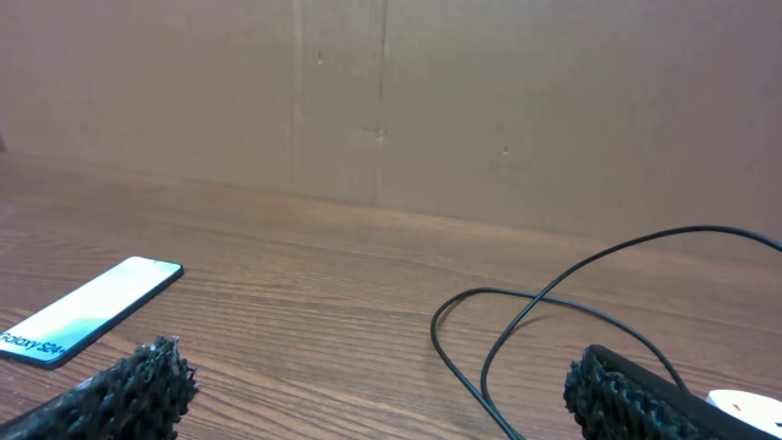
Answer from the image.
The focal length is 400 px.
Could you estimate how far the phone at <55, 334> is from the fingertips of the gripper? Measure in centimetres.
=> 39.5
